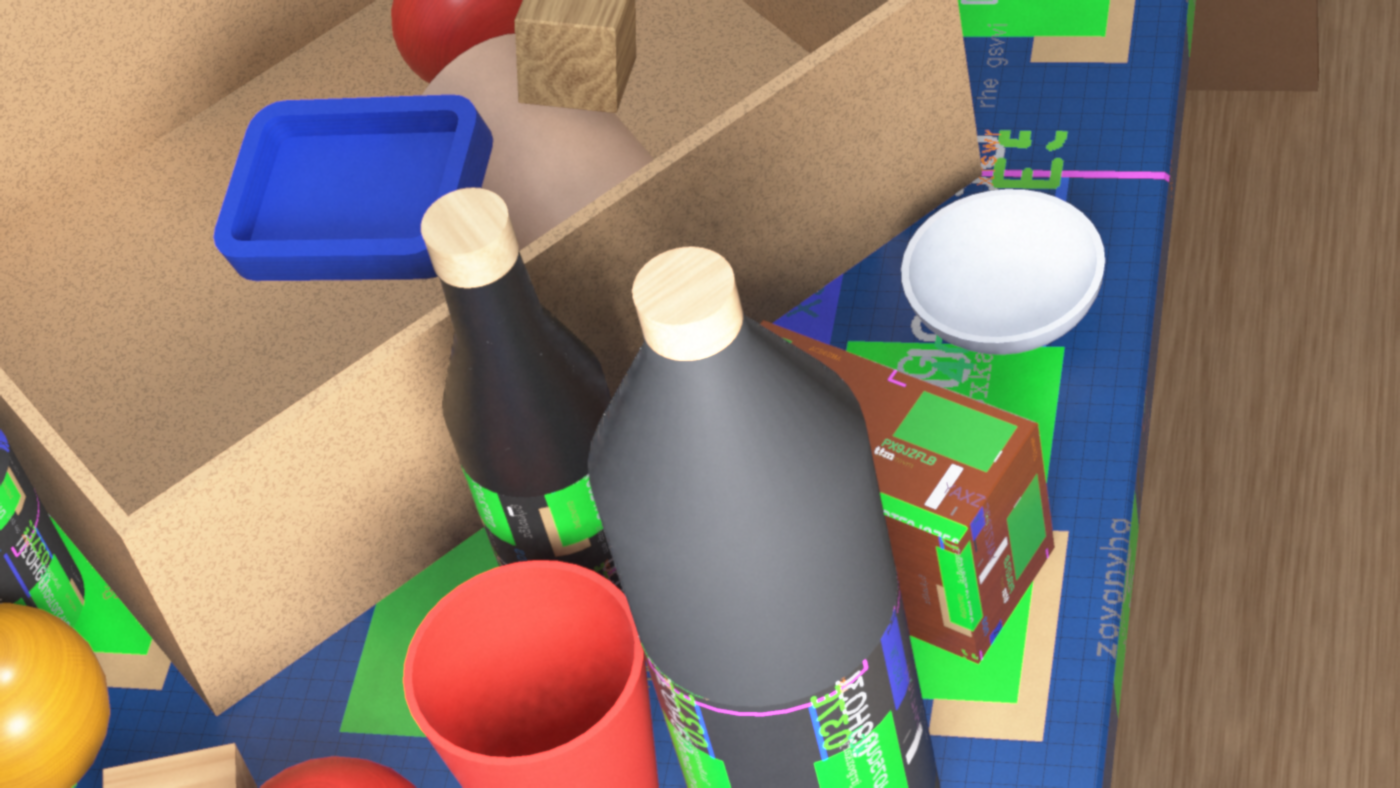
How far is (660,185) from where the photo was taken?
3.914ft

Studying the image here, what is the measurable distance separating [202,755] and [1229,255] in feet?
4.312

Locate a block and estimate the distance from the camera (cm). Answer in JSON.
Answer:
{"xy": [575, 52], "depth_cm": 124.5}

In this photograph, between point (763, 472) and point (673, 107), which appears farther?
point (673, 107)

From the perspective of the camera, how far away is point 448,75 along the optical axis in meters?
1.283

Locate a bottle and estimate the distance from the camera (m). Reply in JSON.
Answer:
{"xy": [755, 549], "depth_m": 0.921}

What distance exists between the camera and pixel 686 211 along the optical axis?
121.2 centimetres

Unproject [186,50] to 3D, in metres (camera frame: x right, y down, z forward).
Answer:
(-0.235, -0.157, 1.399)

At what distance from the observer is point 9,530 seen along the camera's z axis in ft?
3.893

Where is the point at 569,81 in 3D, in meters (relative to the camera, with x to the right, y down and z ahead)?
(-0.054, -0.128, 1.255)

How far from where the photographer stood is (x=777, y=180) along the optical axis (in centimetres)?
123.6

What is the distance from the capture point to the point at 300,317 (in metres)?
1.333

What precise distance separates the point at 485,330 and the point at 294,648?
0.723 ft

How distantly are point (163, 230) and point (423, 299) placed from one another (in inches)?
5.41

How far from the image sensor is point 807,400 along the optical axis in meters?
0.922

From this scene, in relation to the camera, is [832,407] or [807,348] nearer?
[832,407]

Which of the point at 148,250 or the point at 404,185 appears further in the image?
the point at 148,250

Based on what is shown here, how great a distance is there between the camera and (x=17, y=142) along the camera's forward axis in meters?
1.369

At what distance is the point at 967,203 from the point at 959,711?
0.774 ft
